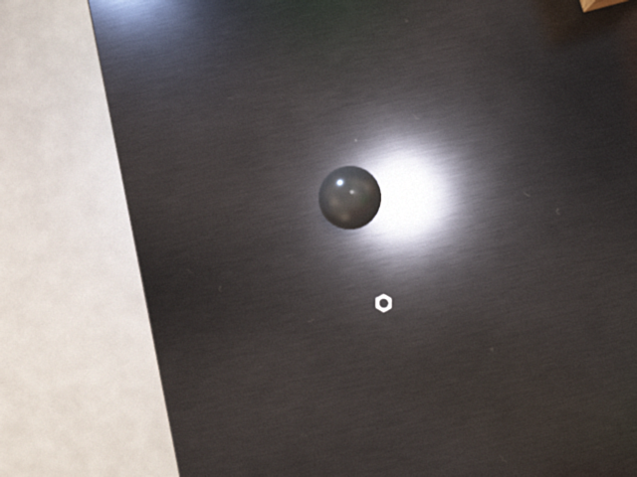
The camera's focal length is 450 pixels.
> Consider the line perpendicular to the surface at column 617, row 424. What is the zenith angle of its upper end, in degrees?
0 degrees
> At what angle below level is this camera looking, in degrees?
85 degrees
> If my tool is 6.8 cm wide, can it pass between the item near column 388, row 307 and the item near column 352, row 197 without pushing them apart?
no
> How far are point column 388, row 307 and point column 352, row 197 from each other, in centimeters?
7.8 cm
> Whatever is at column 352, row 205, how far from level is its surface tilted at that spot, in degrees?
23 degrees
